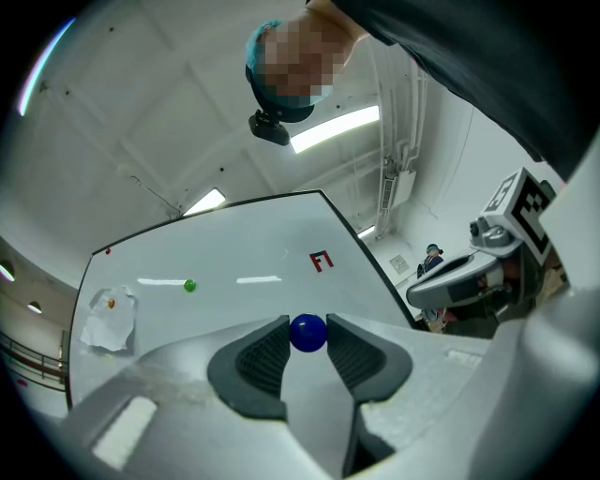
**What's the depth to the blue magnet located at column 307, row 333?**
That's 0.09 m.

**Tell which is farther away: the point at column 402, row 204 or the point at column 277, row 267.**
The point at column 402, row 204 lies farther out.

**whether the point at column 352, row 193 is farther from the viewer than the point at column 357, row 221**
No

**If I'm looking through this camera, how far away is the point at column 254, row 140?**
Approximately 1.87 m.

